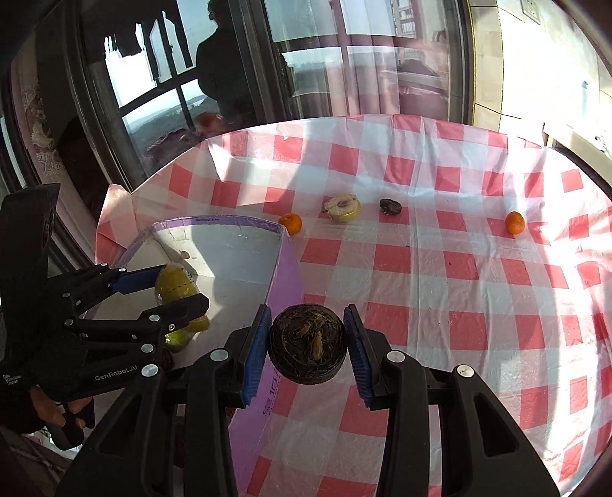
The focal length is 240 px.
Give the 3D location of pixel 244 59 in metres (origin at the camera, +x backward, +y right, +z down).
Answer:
(-0.350, -0.130, -0.403)

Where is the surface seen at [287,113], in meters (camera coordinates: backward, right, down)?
(-0.459, -0.044, -0.314)

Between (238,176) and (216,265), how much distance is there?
20.8 cm

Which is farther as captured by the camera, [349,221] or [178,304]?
[349,221]

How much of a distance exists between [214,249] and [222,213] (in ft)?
0.506

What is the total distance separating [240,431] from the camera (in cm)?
13.3

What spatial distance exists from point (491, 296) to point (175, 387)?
370 millimetres

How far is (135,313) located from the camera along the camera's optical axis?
28.9 cm

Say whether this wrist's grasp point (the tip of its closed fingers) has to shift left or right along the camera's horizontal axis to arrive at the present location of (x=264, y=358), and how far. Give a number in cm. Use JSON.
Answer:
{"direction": "left", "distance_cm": 2.0}

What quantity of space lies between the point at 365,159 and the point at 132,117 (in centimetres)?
266.6

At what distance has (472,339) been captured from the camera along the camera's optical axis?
0.230 meters

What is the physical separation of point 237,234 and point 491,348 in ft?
1.185

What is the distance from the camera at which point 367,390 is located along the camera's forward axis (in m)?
0.068

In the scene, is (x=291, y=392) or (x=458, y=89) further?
(x=458, y=89)

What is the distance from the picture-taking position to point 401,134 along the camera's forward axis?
368 mm

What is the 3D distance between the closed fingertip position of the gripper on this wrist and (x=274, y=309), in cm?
7.7

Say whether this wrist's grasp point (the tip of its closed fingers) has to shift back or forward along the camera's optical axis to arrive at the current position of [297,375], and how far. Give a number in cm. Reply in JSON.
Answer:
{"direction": "back", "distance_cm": 3.3}

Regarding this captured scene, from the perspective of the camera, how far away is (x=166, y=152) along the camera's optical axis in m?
1.332

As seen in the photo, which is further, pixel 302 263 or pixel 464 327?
pixel 302 263

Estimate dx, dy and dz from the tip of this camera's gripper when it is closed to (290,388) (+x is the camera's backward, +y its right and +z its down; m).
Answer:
(-0.108, -0.020, 0.116)

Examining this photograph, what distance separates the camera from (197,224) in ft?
0.987

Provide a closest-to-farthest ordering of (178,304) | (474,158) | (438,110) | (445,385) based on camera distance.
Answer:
(445,385)
(178,304)
(474,158)
(438,110)

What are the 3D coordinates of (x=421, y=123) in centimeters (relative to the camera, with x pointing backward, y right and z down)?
(-34.4, 20.7, -23.8)

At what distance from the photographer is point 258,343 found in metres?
0.091

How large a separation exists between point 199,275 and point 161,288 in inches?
9.06

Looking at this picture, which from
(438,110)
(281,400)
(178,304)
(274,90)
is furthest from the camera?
(438,110)

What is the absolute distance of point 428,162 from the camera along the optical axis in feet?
1.271
